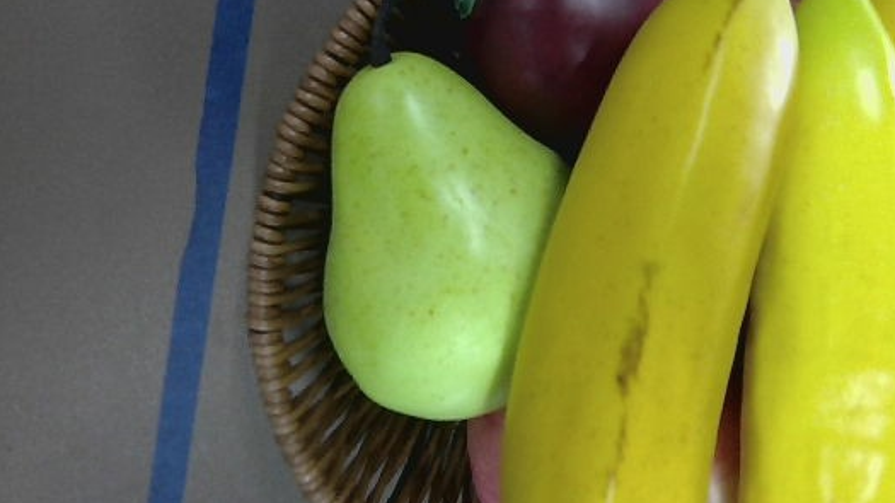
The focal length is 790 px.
Question: Working right-to-left across the frame, which of the green pear and the banana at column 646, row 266 gets handled last, the banana or the green pear?
Answer: the green pear

Question: To crop the green pear out of this picture while leaving the banana in, which edge, left or right, should the crop come from?
Answer: left

